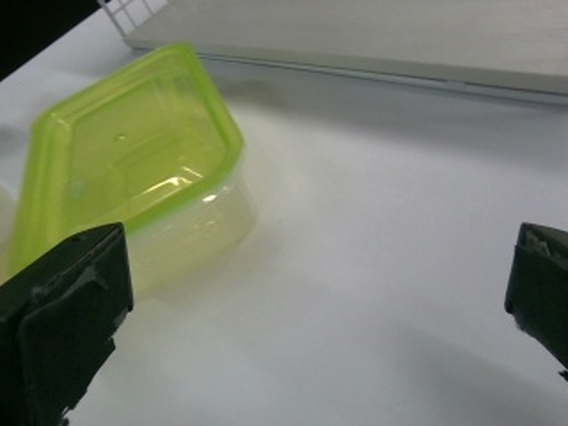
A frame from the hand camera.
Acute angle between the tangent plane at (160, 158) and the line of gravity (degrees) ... 81
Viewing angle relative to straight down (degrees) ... 42
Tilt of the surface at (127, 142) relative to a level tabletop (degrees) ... 62
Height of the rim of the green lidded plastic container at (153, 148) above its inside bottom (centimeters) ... 5
